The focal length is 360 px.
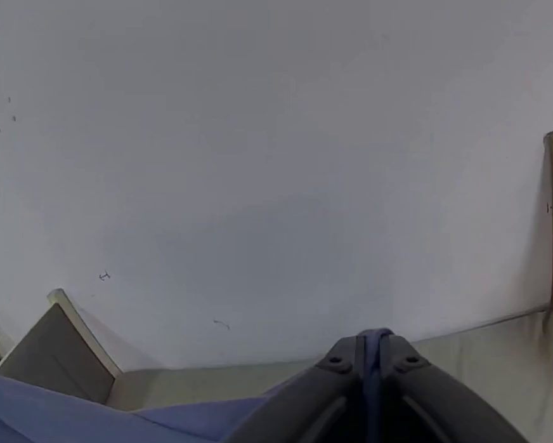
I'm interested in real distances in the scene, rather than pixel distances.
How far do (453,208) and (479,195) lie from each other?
0.219 feet

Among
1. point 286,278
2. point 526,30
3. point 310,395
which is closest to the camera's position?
point 310,395

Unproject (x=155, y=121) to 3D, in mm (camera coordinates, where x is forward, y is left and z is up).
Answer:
(796, 289, 221)

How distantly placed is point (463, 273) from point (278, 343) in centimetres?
55.7

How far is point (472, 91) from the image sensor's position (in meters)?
0.60

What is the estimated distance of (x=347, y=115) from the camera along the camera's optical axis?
2.270ft

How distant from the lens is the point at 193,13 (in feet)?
2.18

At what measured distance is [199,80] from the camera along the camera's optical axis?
72.9 cm

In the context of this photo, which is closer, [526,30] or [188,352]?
[526,30]

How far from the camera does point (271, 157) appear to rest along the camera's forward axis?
0.77m

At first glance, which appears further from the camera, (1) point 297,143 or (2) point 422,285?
(2) point 422,285

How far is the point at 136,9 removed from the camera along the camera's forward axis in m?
0.69

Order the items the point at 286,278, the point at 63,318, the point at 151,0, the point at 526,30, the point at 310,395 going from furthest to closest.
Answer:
the point at 63,318 → the point at 286,278 → the point at 151,0 → the point at 526,30 → the point at 310,395

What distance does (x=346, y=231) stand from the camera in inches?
32.05

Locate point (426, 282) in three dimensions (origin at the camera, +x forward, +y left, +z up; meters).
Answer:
(0.831, -0.365, -0.158)

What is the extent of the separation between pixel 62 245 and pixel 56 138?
350 millimetres

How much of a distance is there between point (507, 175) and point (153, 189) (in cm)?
83.5

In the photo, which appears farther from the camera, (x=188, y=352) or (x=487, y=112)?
(x=188, y=352)

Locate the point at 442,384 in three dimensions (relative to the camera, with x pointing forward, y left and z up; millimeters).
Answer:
(73, -37, -40)

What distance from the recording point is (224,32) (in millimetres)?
670

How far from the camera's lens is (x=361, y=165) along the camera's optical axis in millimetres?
735

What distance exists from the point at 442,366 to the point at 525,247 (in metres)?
0.37

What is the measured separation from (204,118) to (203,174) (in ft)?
0.43
